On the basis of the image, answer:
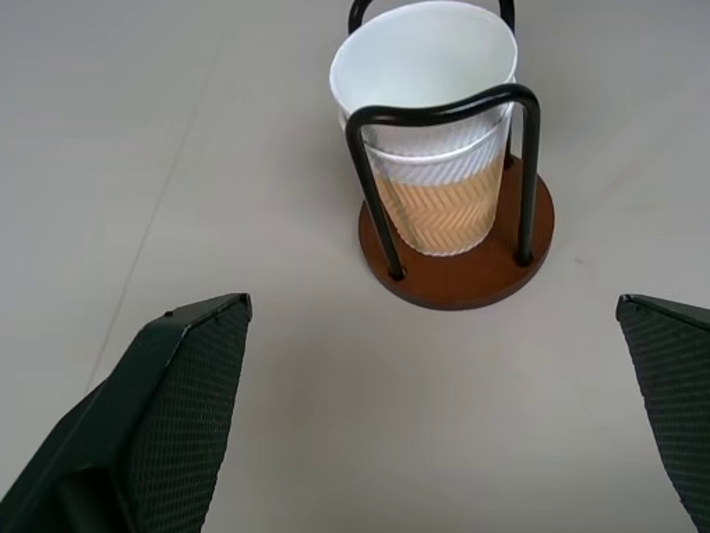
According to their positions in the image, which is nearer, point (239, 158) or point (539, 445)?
point (539, 445)

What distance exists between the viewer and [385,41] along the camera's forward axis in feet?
0.77

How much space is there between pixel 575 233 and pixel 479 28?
12.0 centimetres

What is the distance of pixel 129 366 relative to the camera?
71 millimetres

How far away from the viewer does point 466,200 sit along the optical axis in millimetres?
236

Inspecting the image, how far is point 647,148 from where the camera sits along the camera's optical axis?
298 millimetres

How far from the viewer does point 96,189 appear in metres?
0.38

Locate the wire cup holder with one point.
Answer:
(455, 219)

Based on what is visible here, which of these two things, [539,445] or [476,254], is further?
[476,254]

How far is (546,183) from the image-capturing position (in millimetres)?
302

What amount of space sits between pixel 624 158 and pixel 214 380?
284 mm

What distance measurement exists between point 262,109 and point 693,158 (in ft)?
0.88

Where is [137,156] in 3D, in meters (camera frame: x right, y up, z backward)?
(-0.151, 0.076, -0.387)

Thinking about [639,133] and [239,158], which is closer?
[639,133]

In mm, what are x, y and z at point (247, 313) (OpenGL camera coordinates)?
(-20, -9, -105)

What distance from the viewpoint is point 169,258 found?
334 mm

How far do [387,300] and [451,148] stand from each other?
0.343ft

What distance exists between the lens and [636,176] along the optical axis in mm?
291
